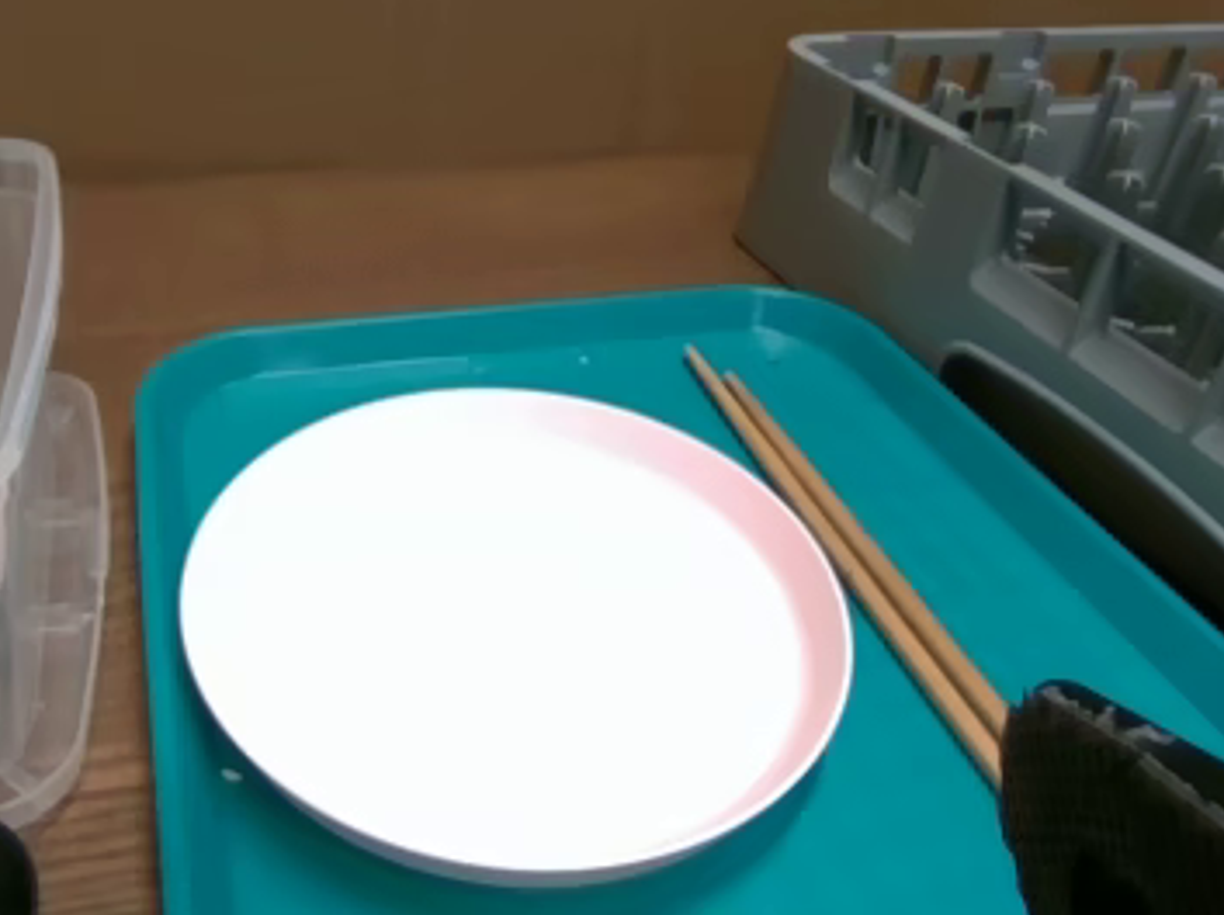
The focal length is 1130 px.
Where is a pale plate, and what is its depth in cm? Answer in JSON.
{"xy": [518, 639], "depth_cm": 32.3}
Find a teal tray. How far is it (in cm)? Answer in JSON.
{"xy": [872, 864], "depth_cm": 27.2}
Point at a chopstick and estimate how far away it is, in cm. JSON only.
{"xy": [941, 670], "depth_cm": 32.3}
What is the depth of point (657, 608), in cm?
33.7
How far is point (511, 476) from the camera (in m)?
0.383
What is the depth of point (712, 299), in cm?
48.9
